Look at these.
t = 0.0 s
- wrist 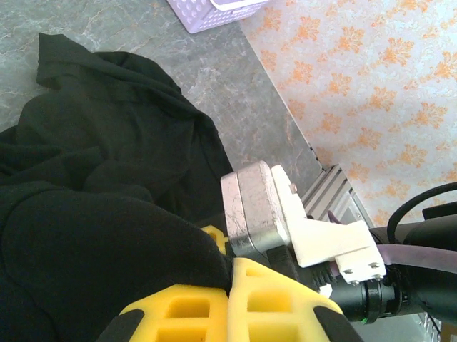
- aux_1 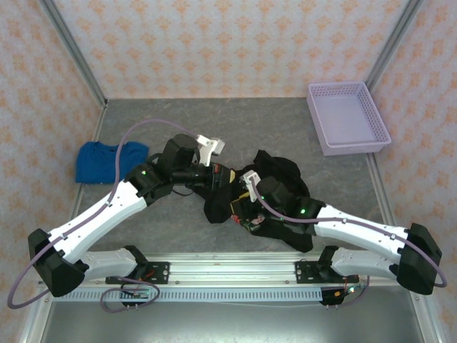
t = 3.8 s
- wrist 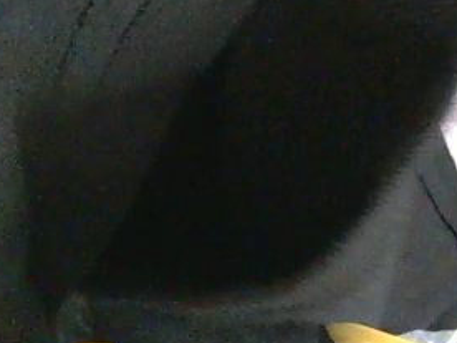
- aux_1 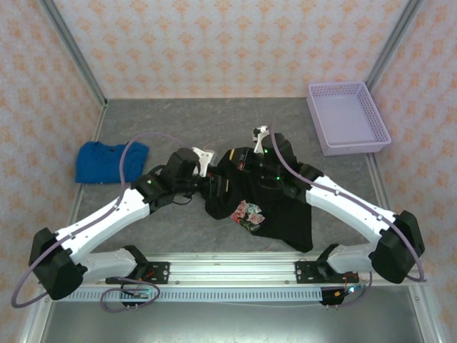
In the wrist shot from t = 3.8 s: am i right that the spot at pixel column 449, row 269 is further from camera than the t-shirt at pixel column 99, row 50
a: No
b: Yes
b
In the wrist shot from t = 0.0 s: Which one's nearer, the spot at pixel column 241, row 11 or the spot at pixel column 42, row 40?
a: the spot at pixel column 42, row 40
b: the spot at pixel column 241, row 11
a
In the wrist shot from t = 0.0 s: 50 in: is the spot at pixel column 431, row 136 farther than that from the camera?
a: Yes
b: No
b
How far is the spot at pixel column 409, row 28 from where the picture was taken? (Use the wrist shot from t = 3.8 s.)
3 in
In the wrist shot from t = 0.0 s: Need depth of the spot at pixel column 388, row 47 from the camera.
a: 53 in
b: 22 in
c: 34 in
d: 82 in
b
